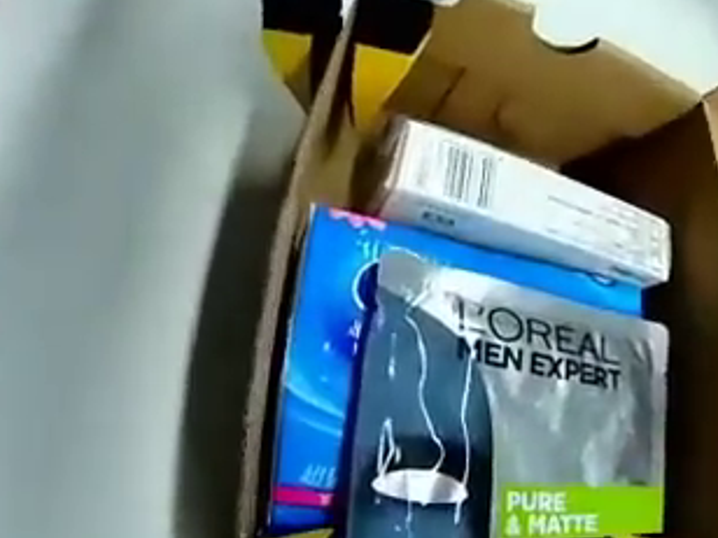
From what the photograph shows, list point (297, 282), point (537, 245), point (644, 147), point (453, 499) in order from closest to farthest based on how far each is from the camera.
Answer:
1. point (453, 499)
2. point (297, 282)
3. point (537, 245)
4. point (644, 147)

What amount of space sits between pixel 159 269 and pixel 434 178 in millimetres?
118

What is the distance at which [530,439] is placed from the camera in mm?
137

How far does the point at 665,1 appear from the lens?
0.375m

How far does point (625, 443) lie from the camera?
0.480ft

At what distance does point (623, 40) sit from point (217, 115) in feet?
1.011

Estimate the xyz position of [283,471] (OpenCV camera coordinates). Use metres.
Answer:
(-0.022, 0.053, 0.124)

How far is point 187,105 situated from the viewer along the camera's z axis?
0.223m

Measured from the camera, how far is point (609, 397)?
15.1 cm

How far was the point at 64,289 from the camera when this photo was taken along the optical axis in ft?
0.603

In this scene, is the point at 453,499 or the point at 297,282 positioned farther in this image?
the point at 297,282

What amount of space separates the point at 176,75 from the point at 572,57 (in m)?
0.186

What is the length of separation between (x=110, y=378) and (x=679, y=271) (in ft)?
0.772

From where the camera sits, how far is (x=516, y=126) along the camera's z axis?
226mm

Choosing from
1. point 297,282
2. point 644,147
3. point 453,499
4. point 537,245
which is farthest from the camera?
point 644,147

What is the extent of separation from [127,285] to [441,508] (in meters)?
0.150

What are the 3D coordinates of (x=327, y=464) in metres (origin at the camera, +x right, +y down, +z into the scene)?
(-0.010, 0.052, 0.126)

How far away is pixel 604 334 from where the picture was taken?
161mm

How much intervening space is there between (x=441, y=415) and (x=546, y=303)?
57 mm

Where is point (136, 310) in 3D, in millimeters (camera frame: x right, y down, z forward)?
(-92, 15, 188)

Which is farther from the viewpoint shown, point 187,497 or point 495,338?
point 187,497

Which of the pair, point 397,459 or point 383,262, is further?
point 383,262

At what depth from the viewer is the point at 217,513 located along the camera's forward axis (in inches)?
6.66
